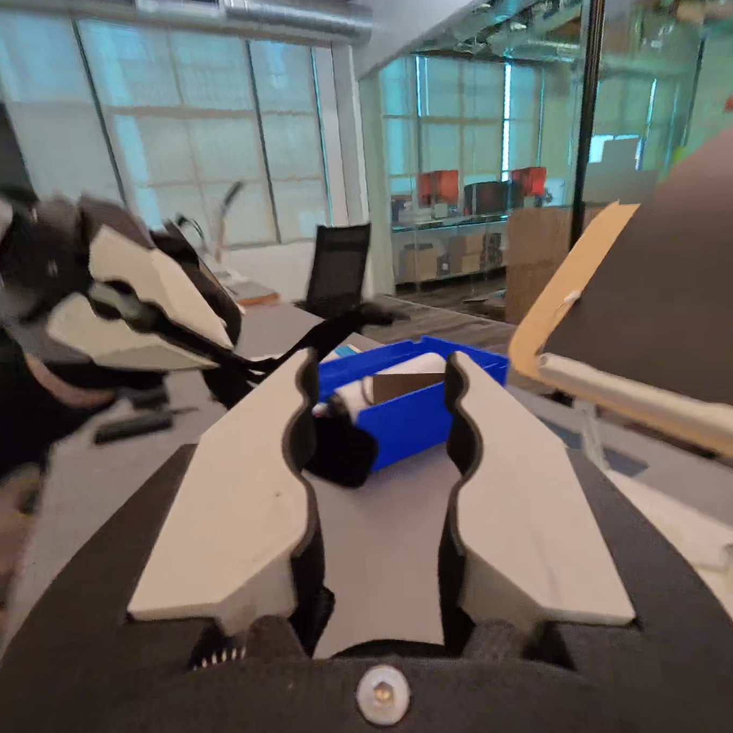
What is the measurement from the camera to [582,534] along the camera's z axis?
7.0 cm

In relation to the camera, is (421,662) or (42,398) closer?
(421,662)

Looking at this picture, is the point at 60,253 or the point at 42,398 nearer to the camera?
the point at 60,253

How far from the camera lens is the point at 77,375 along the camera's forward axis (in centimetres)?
24.0

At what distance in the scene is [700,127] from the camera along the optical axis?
395.2cm

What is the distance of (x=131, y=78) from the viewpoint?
4.511 metres

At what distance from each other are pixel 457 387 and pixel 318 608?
31.8cm

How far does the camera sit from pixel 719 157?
0.436 metres

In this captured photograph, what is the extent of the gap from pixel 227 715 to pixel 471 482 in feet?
0.174

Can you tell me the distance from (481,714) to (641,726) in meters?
0.018

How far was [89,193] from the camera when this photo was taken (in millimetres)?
4515

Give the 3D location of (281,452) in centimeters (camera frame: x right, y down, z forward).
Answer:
(-1.8, 1.9, 9.0)

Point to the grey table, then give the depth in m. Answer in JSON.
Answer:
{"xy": [380, 542], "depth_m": 0.444}

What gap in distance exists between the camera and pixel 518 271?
12.014ft

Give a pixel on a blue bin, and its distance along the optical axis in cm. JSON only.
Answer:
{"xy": [402, 419], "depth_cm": 56.6}

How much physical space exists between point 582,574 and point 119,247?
24.2cm

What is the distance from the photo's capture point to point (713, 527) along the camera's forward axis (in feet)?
1.345

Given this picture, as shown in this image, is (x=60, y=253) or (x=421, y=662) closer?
(x=421, y=662)

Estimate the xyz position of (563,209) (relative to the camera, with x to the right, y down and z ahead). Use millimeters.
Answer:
(1442, -1109, 3172)
